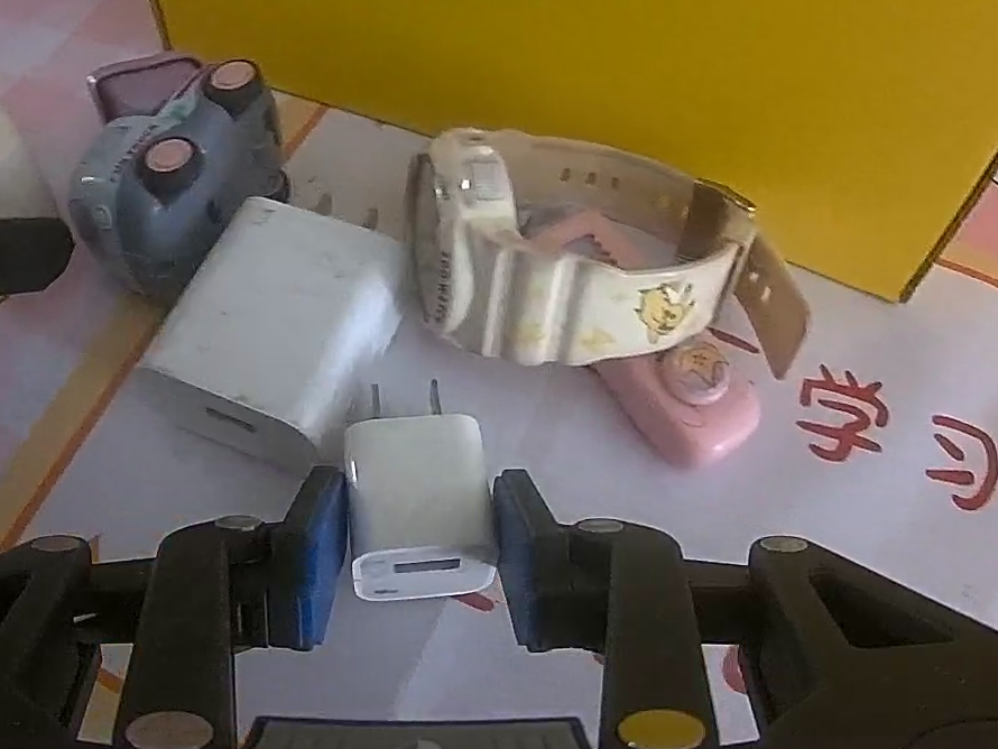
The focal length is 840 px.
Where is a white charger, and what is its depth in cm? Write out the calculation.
Position in the image: (419, 487)
Opposite edges: (412, 417), (427, 597)
Size in pixels = sqrt((427 - 412)^2 + (597 - 417)^2) = 181 px
Actual size: about 3.3 cm
Depth = focal length * actual size / size in pixels = 840 * 3.3 / 181 = 15.3 cm
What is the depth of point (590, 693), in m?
0.15
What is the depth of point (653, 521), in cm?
17.2
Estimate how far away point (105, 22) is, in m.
0.28
